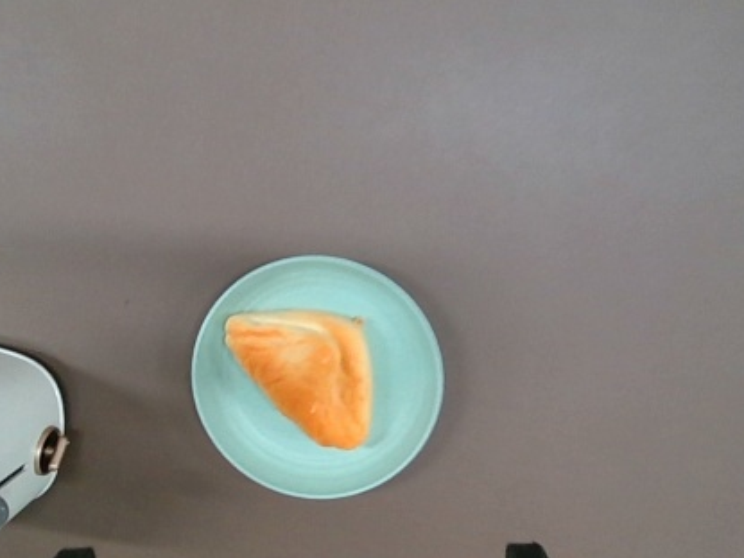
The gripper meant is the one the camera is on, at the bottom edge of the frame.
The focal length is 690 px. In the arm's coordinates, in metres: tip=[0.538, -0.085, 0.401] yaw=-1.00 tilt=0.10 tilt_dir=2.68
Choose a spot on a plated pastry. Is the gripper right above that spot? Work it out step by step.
Plated pastry: pixel (303, 377)
Going straight down, the gripper lands at: (382, 282)
Error right in the image ~ -0.059 m
Error up in the image ~ -0.066 m
Image right, in the arm's axes = (cos(yaw), sin(yaw)) = (cos(-1.00), sin(-1.00)) = (0.540, -0.841)
Image up, in the arm's axes = (-sin(yaw), cos(yaw)) = (0.841, 0.540)
Move = error right * image right + error up * image up = -0.059 * (0.540, -0.841) + (-0.066) * (0.841, 0.540) = (-0.087, 0.014) m
Goal = tip + move = (0.538, -0.085) + (-0.087, 0.014) = (0.451, -0.071) m
Distance to move = sqrt((-0.087)**2 + 0.014**2) = 0.088 m
Lined up (within 0.02 m)? 0.088 >= 0.02, so no
